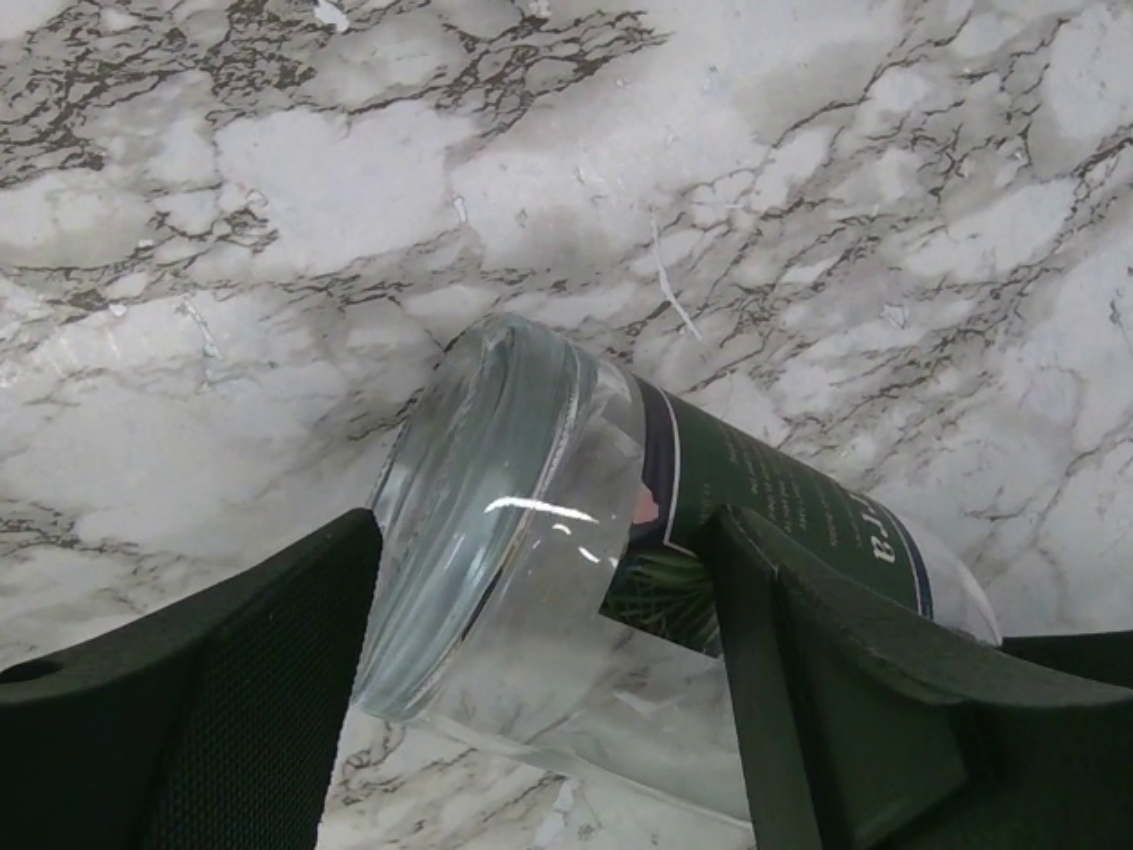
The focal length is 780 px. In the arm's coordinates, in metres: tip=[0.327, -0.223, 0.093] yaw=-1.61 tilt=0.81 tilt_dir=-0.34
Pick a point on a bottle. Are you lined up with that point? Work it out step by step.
Bottle: pixel (543, 643)
Where the gripper would land if it went straight down: (543, 525)
Offset right in the picture ~ -0.003 m
Offset up in the picture ~ -0.018 m
Picture right, in the arm's axes = (cos(yaw), sin(yaw)) = (cos(-1.61), sin(-1.61)) = (-0.039, -0.999)
Picture up, in the arm's axes = (-sin(yaw), cos(yaw)) = (0.999, -0.039)
Move = offset right * picture right + offset up * picture up = -0.003 * (-0.039, -0.999) + (-0.018) * (0.999, -0.039) = (-0.018, 0.004) m
New position = tip + move = (0.327, -0.223) + (-0.018, 0.004) = (0.309, -0.219) m
Length of the move = sqrt((-0.018)**2 + 0.004**2) = 0.018 m
Lined up (within 0.02 m)? 0.018 < 0.02, so yes
